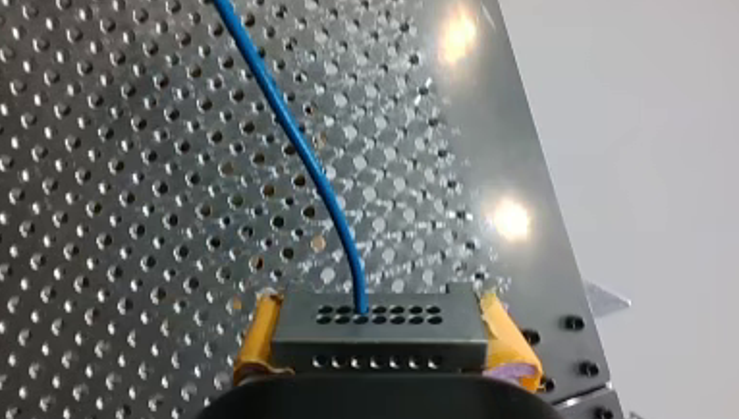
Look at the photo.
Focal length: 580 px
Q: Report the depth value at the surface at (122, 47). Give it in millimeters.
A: Roughly 350 millimeters from the viewpoint.
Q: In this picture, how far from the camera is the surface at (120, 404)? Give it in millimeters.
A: I'd say 342 millimeters.
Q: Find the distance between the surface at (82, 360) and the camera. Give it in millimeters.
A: About 342 millimeters.
